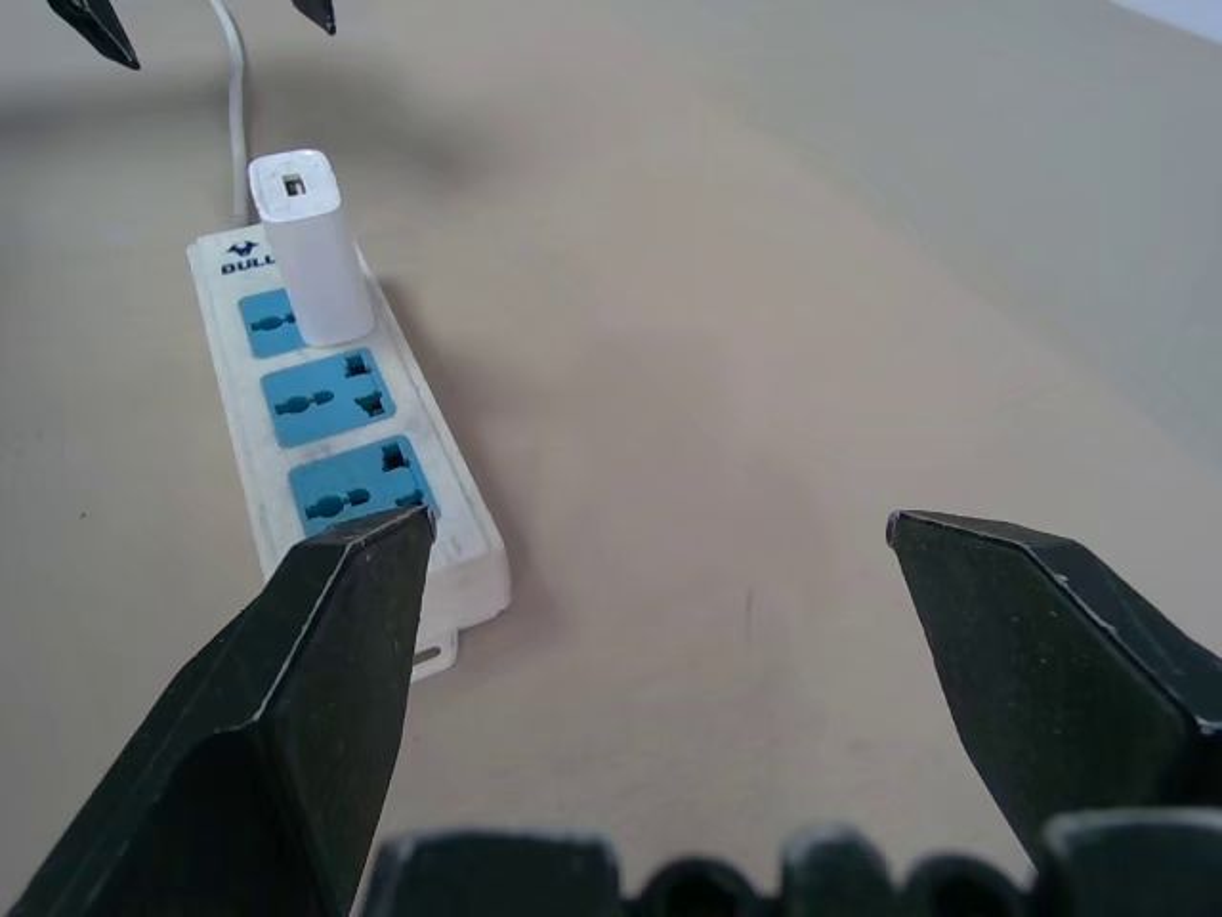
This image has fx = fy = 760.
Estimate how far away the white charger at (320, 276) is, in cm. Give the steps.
Real span ~ 6.2 cm
Edges: (284, 154), (340, 343)
Apparent span = sqrt((340 - 284)**2 + (343 - 154)**2) = 197 px
Depth = focal length * real span / apparent span = 760 * 6.2 / 197 = 23.9 cm
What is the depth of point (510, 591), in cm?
23.0
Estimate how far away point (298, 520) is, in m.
0.205
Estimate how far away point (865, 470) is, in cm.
26.5
